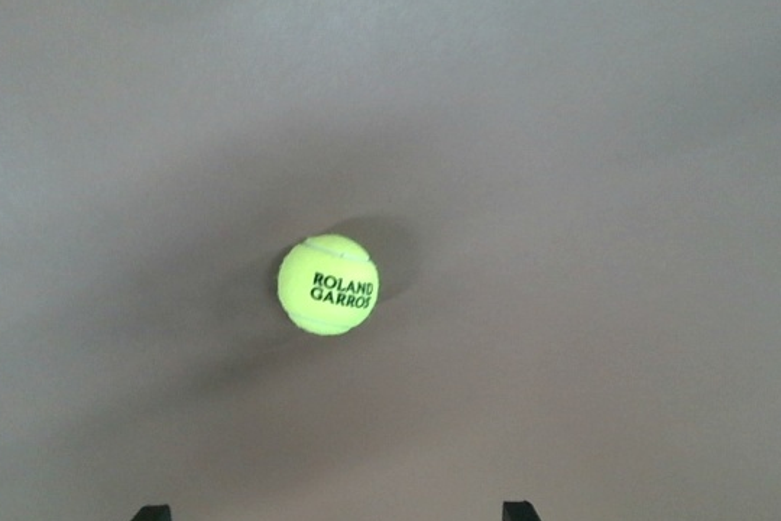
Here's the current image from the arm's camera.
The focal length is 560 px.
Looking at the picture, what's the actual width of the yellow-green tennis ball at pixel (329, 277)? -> About 2.6 inches across.
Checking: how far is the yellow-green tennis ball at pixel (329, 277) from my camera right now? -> Depth: 14.3 inches.
